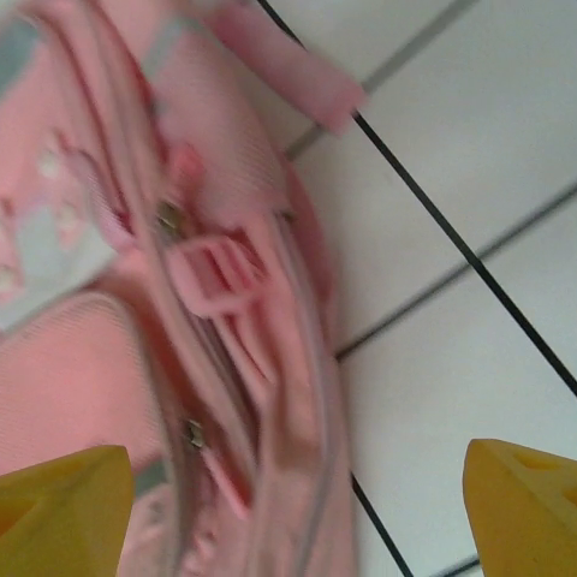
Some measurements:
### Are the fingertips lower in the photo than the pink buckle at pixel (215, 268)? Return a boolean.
true

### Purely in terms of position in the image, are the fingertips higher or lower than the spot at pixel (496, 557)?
higher

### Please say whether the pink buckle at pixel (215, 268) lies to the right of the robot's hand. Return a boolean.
false

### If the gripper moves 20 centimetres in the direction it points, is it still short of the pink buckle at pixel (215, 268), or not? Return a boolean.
false

